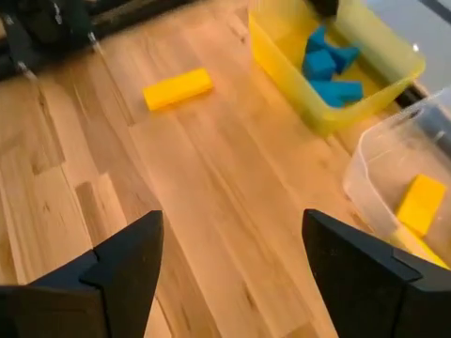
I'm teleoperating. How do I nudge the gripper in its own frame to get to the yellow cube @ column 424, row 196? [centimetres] right by 21.3cm, down by 8.1cm, forward by 18.9cm
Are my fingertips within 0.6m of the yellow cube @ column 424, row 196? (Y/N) Y
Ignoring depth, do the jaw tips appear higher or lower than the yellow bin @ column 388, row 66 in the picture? lower
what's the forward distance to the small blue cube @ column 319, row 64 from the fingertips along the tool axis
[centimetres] 31.6cm
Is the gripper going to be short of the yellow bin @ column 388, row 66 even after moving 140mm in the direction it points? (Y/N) Y
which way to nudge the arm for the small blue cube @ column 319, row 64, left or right right
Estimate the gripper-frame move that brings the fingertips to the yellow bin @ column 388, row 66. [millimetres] right by 214mm, up by 44mm, forward by 303mm
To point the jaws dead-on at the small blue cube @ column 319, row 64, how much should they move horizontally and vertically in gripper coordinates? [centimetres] right by 13.2cm, up by 4.5cm
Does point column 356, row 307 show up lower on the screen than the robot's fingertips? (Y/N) Y
